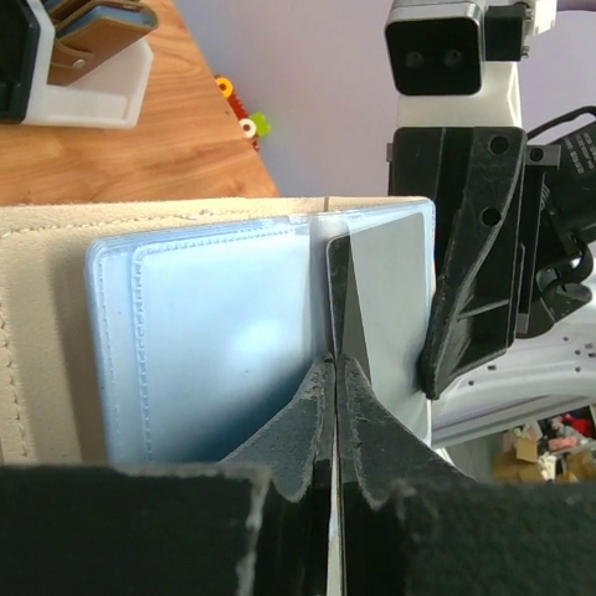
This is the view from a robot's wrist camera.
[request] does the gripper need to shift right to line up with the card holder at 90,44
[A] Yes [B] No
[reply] B
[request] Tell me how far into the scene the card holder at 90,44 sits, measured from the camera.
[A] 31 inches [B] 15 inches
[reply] B
